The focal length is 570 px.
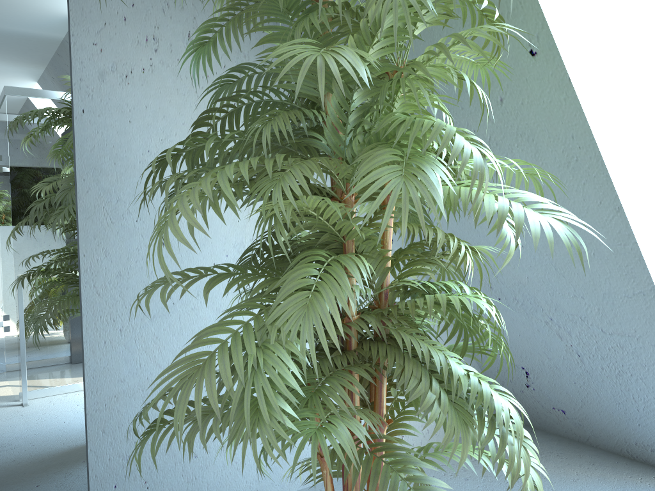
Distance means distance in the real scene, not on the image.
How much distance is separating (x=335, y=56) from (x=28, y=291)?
1490 millimetres

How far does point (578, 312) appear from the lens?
2228 mm

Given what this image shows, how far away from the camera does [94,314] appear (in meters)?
1.96

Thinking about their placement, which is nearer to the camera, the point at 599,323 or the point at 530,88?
the point at 530,88

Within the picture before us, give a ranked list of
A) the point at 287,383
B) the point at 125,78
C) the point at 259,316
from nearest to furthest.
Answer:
the point at 287,383 → the point at 259,316 → the point at 125,78

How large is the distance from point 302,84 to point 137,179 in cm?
96

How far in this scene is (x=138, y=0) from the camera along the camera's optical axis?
2.03m

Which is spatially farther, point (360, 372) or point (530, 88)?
point (530, 88)

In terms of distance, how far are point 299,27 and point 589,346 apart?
190cm

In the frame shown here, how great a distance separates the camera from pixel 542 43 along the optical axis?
62.6 inches

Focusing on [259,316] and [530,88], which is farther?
[530,88]

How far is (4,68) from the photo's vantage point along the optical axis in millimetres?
1809

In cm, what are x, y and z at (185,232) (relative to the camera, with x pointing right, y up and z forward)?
(-54, 5, 213)

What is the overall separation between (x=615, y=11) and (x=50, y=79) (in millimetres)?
1808

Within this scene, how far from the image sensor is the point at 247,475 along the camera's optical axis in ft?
7.52

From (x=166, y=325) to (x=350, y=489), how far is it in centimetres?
108

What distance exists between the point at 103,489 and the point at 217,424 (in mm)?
1226

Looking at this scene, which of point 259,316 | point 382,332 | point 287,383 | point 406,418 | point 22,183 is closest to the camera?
point 287,383

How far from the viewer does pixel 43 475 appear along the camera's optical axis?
1.89 metres

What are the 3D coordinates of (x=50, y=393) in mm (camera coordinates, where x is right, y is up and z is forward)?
(-925, -495, 1897)

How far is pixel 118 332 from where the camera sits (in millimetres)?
2000

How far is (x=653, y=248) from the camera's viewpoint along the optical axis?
6.14 ft

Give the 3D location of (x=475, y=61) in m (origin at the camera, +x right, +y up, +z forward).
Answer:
(0.36, 0.45, 1.39)
